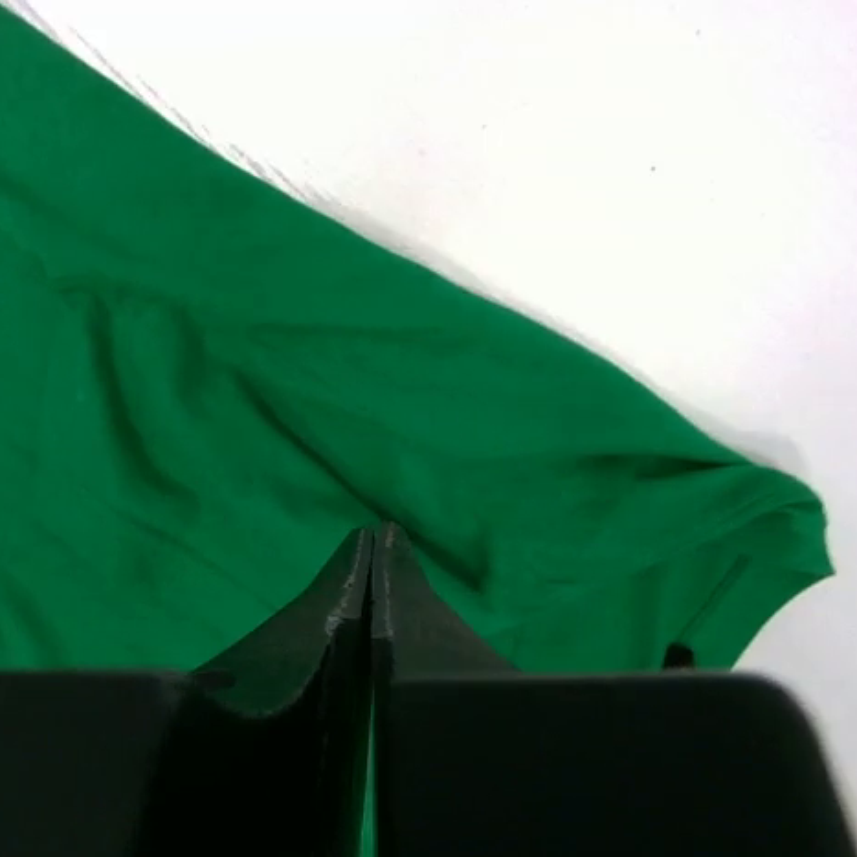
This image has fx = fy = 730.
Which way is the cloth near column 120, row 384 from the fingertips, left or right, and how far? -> left: 9 centimetres
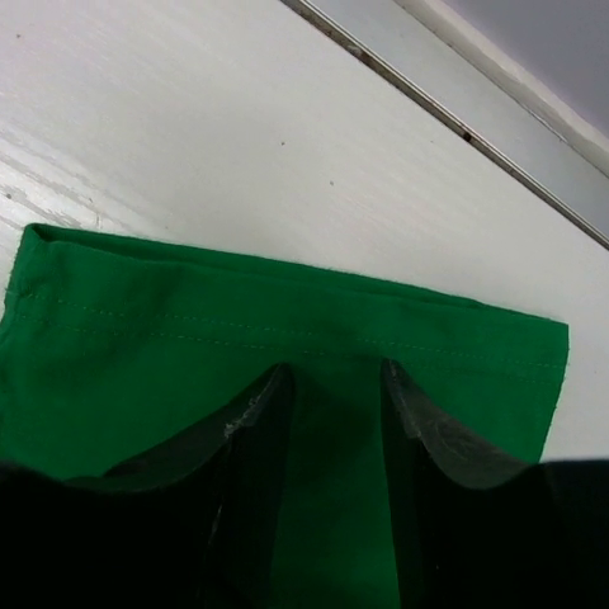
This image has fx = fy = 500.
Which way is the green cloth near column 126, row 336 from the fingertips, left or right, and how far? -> left: 6 centimetres
